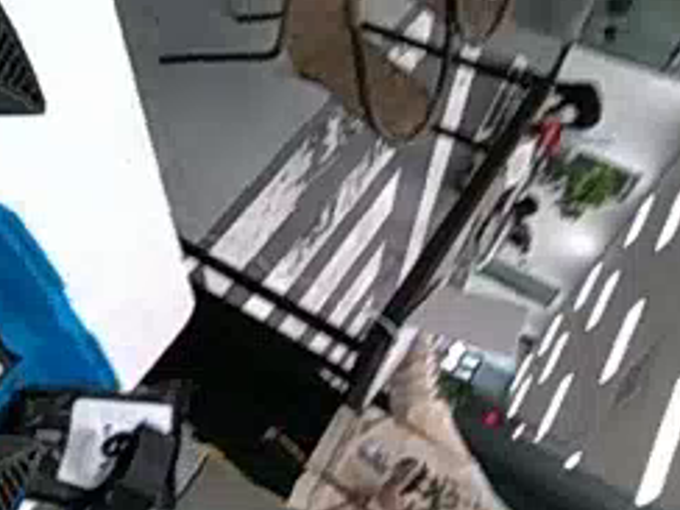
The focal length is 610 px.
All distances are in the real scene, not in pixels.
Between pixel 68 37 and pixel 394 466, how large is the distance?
1.50 metres

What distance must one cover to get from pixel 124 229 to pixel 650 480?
200.63 inches

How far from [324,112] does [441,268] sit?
5.196ft

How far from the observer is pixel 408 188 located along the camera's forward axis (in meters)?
5.54

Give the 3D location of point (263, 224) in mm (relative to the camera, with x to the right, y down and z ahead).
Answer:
(-384, -150, 2950)

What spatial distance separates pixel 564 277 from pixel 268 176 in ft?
27.48

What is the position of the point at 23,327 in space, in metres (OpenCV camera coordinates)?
(-0.297, 0.068, 0.530)

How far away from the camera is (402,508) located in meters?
1.60

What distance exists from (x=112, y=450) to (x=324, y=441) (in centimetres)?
139.6

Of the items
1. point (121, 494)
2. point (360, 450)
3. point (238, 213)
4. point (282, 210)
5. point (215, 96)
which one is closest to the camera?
point (121, 494)

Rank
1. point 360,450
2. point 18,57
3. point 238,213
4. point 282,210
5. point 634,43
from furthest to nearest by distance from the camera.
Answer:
point 634,43 > point 282,210 > point 238,213 > point 360,450 > point 18,57

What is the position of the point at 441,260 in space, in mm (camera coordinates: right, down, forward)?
(258, 16, 1628)

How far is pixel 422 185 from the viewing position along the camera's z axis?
238.77 inches

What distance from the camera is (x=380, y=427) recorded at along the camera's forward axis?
1736 mm

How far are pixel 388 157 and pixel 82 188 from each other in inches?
159.21

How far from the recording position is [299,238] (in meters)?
3.54

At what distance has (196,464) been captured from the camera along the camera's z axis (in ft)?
8.05

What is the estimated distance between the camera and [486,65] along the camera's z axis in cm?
213.3

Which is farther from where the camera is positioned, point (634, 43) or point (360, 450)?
point (634, 43)

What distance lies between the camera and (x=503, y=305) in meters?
1.60

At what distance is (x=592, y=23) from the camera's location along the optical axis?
32.590 feet

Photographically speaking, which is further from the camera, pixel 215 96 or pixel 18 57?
pixel 215 96

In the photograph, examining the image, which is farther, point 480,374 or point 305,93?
point 480,374
